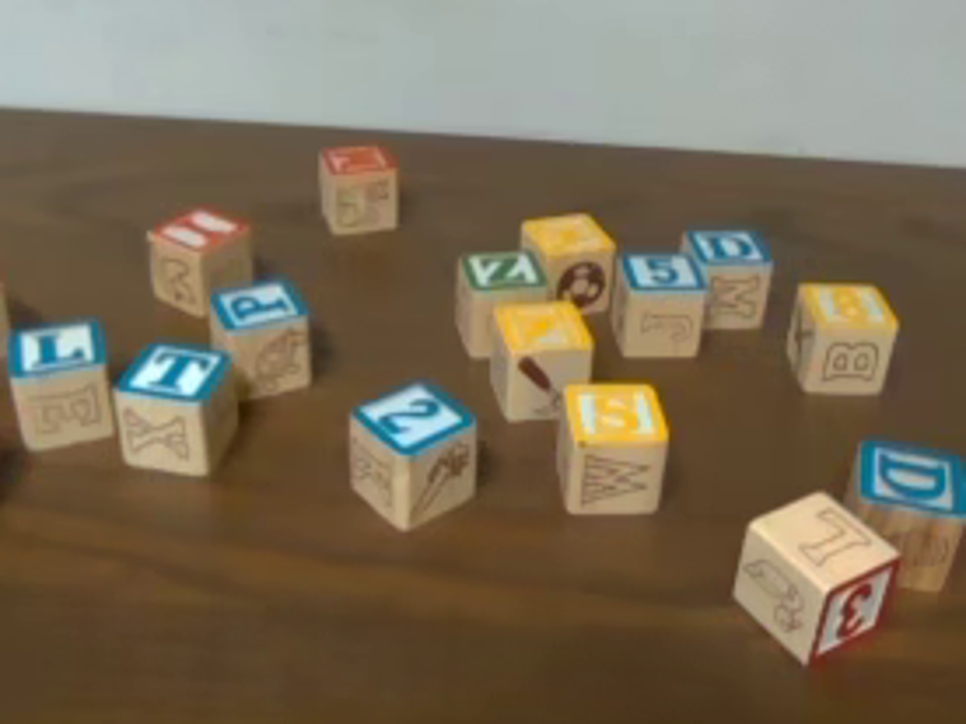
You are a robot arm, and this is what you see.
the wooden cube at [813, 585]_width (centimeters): 4.5
